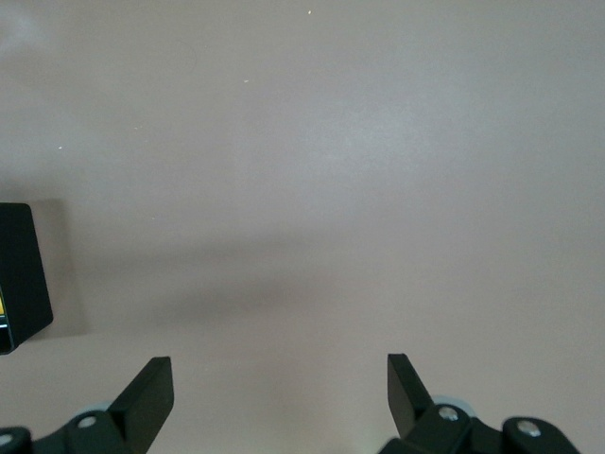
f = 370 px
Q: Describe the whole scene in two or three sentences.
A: A plain, slightly shiny beige-grey surface fills most of the view, with soft shadows and a few tiny specks on it. A black, box-like object with a bit of yellow is cut off by the left edge. Two black gripper fingers reach in from the bottom of the photo.
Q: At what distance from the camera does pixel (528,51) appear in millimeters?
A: 569 millimetres
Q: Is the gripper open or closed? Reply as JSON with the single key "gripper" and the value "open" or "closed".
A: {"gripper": "open"}
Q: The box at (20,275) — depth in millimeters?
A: 584 millimetres
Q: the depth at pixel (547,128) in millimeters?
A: 584 millimetres
